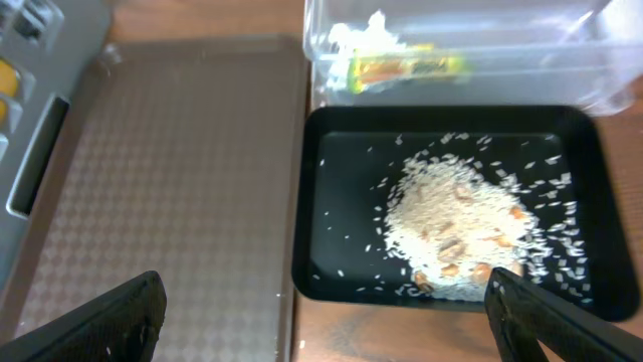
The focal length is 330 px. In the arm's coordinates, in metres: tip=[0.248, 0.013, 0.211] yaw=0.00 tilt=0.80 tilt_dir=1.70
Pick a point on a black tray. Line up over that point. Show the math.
Black tray: at (352, 135)
Spot straight below the gripper: (348, 303)
Gap right in the image ≈ 0.006 m
Gap up in the image ≈ 0.172 m
Image right, in the arm's axes = (cos(yaw), sin(yaw)) = (cos(0.00), sin(0.00)) = (1.000, 0.000)
Image up, in the arm's axes = (-sin(yaw), cos(yaw)) = (0.000, 1.000)
Move = gap right × image right + gap up × image up = 0.006 × (1.000, 0.000) + 0.172 × (0.000, 1.000) = (0.006, 0.172) m
Goal = tip + move = (0.248, 0.013) + (0.006, 0.172) = (0.254, 0.185) m
Length of the move = √(0.006² + 0.172²) = 0.172 m
Lined up already (within 0.02 m)? 0.172 ≥ 0.02, so no
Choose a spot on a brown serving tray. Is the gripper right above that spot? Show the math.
Brown serving tray: at (166, 197)
Spot straight below the gripper: (348, 303)
Gap right in the image ≈ -0.200 m
Gap up in the image ≈ 0.107 m
Image right, in the arm's axes = (cos(yaw), sin(yaw)) = (cos(0.00), sin(0.00)) = (1.000, 0.000)
Image up, in the arm's axes = (-sin(yaw), cos(yaw)) = (0.000, 1.000)
Move = gap right × image right + gap up × image up = -0.200 × (1.000, 0.000) + 0.107 × (0.000, 1.000) = (-0.200, 0.107) m
Goal = tip + move = (0.248, 0.013) + (-0.200, 0.107) = (0.048, 0.120) m
Length of the move = √((-0.200)² + 0.107²) = 0.227 m
Lined up (within 0.02 m)? 0.227 ≥ 0.02, so no
